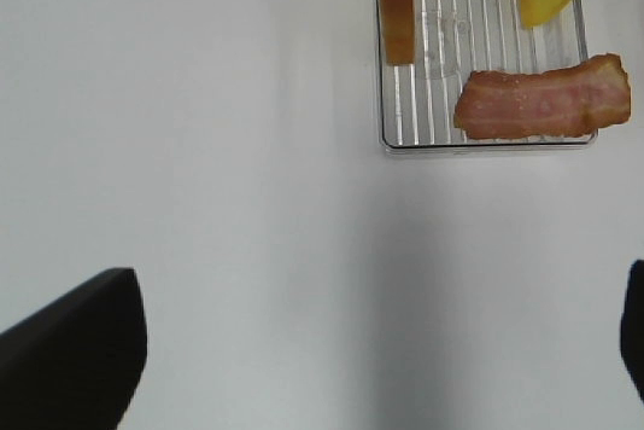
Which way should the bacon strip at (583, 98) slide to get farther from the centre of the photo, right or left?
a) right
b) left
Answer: a
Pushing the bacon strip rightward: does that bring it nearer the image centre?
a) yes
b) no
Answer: b
